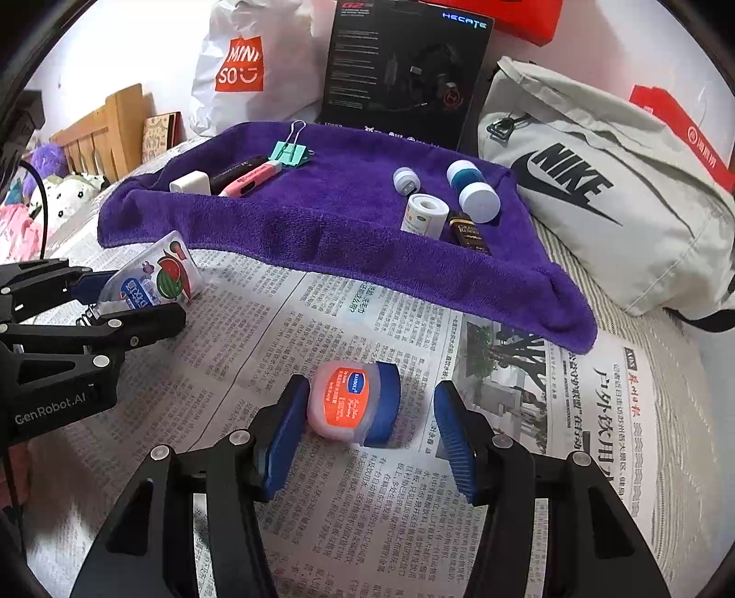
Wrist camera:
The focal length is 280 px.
Query: distance camera the small pink jar
In centimeters, please. Round it. Just the number.
Result: 10
Query: Point to a dark bar, then give the depth in centimeters.
Result: 469,232, 20 cm
Query: For this photo, is point 302,545 or point 377,261 closer to the camera?
Result: point 302,545
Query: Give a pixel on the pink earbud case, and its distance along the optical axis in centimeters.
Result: No pink earbud case in view.
Query: closer to camera: point 265,84 or point 198,132?
Result: point 265,84
